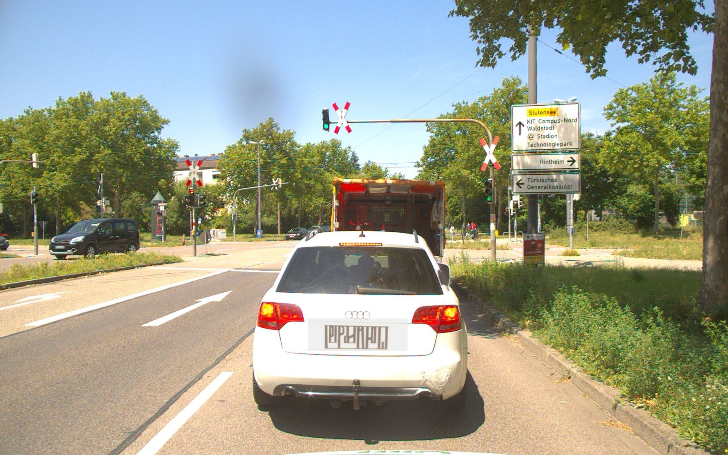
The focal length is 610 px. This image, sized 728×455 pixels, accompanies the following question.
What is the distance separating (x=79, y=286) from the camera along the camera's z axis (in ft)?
49.1

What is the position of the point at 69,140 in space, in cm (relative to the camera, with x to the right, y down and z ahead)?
(-3224, -856, 6570)

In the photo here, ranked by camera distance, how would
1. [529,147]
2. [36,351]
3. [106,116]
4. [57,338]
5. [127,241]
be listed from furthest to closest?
[106,116] → [127,241] → [529,147] → [57,338] → [36,351]

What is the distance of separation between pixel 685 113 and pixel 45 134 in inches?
2722

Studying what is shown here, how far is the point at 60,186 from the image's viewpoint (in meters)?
67.1

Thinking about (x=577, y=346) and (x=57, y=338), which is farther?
(x=57, y=338)

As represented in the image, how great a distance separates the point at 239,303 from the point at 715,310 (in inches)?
320

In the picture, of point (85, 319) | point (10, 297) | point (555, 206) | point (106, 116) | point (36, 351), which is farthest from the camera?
point (106, 116)

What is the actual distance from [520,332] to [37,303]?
913 cm

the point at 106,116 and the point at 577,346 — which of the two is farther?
the point at 106,116

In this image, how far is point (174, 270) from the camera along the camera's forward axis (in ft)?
65.8

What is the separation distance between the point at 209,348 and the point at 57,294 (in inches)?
304

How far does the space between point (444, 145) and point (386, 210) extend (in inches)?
2197

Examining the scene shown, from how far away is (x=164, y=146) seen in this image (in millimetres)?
70600

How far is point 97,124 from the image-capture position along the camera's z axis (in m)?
66.0

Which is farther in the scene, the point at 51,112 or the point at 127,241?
the point at 51,112

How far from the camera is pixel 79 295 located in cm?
1312

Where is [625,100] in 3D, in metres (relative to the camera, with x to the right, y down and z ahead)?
(21.40, -9.84, 51.20)

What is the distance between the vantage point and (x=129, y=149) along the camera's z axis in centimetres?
6610

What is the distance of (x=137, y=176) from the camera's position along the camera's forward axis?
71245mm

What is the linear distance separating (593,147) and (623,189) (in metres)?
5.02

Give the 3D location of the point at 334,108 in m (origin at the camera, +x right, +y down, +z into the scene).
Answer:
(-1.49, -4.63, 25.76)

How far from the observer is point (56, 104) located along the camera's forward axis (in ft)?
246
